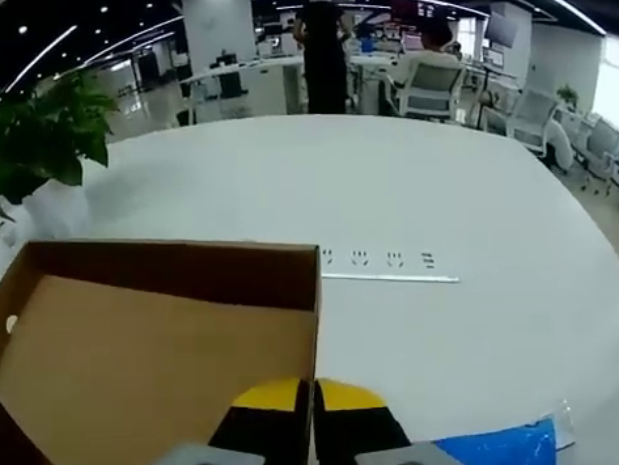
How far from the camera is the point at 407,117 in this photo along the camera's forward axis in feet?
6.528

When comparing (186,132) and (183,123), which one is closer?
(186,132)

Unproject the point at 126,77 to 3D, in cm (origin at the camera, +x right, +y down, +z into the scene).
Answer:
(-379.1, -339.1, 419.2)

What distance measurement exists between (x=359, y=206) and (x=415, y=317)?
7.56 inches

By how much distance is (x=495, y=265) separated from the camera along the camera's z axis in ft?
0.970

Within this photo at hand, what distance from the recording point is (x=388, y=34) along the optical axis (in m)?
4.015

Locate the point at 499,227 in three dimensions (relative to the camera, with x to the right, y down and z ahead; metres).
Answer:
(0.292, -0.014, 0.353)

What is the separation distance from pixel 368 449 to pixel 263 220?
341 mm

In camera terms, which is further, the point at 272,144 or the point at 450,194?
the point at 272,144

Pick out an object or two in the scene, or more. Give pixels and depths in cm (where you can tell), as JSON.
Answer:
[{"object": "potted plant", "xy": [30, 132]}, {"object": "power strip", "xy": [384, 263], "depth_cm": 30.9}]

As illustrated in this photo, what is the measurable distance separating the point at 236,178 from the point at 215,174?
0.180ft

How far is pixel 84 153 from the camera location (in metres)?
0.374

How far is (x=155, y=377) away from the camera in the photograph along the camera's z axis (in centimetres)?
13.8

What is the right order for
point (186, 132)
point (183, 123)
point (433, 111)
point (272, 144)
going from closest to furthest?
point (272, 144) → point (186, 132) → point (433, 111) → point (183, 123)

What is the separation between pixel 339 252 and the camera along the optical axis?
1.070ft

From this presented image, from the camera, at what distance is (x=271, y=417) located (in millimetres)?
75

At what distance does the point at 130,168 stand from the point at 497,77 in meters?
3.553

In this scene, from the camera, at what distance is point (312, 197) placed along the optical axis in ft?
1.372
